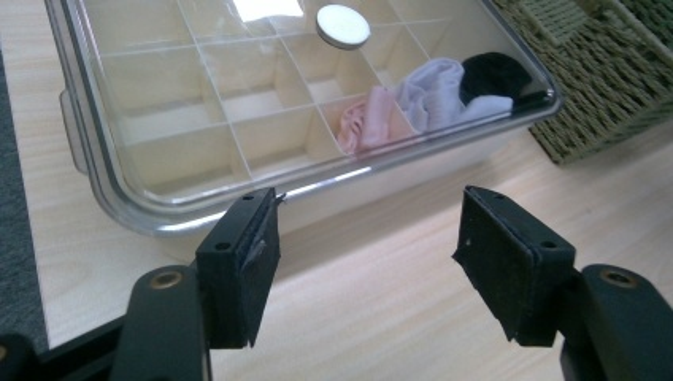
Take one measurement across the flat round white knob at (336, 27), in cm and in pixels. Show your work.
Real size ≈ 3.5 cm
Opposite edges: (316, 27), (369, 27)
Size in pixels = 369 - 316 = 53 px
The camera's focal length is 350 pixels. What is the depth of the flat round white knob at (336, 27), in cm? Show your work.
Depth = focal length × real size / size in pixels = 350 × 3.5 / 53 = 23.1 cm
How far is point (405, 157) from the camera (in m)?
0.189
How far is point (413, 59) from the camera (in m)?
0.292
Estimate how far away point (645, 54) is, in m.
0.256
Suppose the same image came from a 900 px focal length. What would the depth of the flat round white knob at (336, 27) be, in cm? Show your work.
Depth = focal length × real size / size in pixels = 900 × 3.5 / 53 = 59.4 cm
